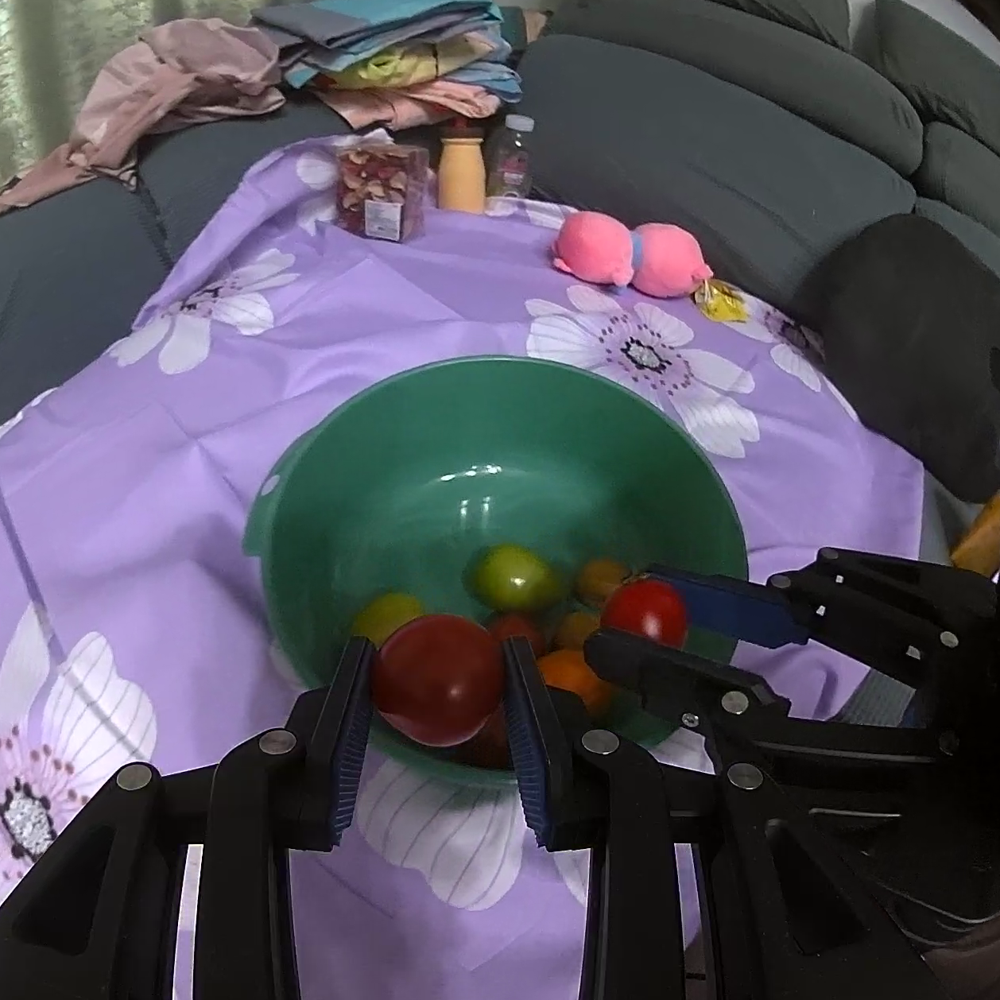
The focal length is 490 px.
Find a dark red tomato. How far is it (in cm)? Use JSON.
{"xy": [437, 668], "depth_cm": 10.2}
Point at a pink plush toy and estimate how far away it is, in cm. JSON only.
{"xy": [658, 256], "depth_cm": 43.2}
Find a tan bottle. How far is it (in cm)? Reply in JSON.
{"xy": [459, 191], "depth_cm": 56.4}
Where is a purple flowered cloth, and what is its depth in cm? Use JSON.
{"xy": [62, 618], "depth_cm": 21.9}
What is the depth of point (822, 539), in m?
0.289
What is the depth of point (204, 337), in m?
0.374
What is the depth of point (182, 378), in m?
0.355
